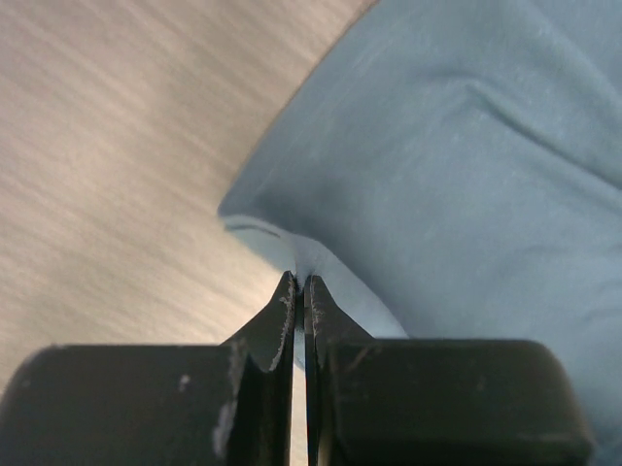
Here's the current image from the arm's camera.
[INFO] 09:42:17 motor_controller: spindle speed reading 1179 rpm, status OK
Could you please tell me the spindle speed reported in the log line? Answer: The reported spindle speed is 1179 rpm.
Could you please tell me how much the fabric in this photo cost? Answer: I'm sorry, but I can't tell the fabric's price from a photo.
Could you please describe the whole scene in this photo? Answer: A blue-grey cloth lies on a light brown surface with a faint wood-like grain, and one of its corners is folded. The dark jaws of a gripper come in from the bottom edge, with their tips close together at the cloth's folded corner.
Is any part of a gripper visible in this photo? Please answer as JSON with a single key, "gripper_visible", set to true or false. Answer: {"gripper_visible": true}
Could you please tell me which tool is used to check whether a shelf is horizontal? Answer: A spirit level.
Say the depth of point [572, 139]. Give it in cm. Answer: Approx. 24.4 cm
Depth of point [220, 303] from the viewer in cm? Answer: Approx. 24.6 cm
